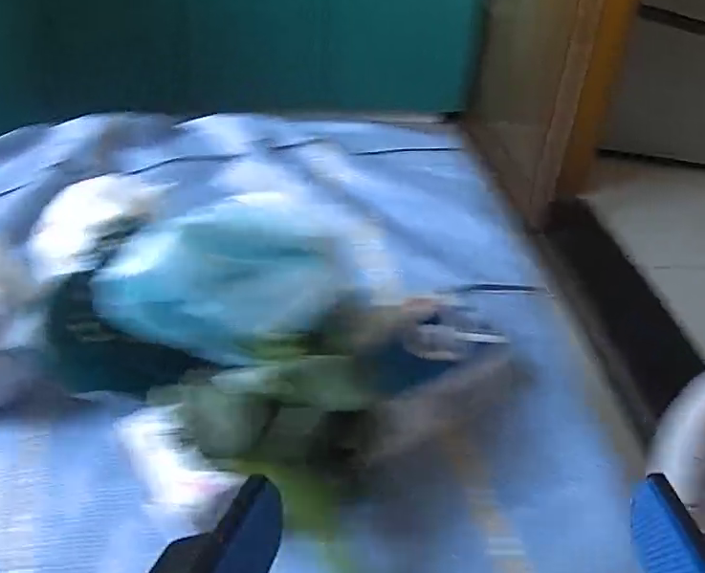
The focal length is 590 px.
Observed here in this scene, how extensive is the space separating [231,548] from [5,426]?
16.4 cm

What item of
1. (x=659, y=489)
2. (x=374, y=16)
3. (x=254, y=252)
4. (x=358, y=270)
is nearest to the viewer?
(x=659, y=489)

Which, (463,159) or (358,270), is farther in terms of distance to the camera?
(463,159)

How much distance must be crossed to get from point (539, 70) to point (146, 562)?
51.22 inches

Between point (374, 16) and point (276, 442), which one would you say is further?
point (374, 16)

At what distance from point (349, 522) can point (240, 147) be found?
0.892 ft

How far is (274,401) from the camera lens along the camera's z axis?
0.16 m

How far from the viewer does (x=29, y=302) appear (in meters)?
0.19

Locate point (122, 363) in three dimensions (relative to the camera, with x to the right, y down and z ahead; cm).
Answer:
(-8.0, 2.5, 19.2)

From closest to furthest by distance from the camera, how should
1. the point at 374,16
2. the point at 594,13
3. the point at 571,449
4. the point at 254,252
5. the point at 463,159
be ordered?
the point at 254,252 < the point at 571,449 < the point at 463,159 < the point at 594,13 < the point at 374,16

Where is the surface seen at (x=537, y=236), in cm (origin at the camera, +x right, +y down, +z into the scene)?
(41.0, -11.5, 126.9)

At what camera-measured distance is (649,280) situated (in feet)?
3.91

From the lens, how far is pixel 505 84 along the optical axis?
1.44 metres

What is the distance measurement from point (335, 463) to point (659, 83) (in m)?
1.77

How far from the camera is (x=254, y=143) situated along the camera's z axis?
1.241 feet

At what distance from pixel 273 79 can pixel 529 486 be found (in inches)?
64.00

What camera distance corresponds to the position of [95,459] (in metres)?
0.19

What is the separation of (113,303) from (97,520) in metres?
0.07

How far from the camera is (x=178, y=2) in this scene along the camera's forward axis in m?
1.46

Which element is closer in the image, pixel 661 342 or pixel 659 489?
pixel 659 489

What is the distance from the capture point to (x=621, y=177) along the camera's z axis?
5.283ft

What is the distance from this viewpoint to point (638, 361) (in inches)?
37.60

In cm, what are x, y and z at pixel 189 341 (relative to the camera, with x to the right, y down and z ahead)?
(-4.8, 1.6, 16.9)
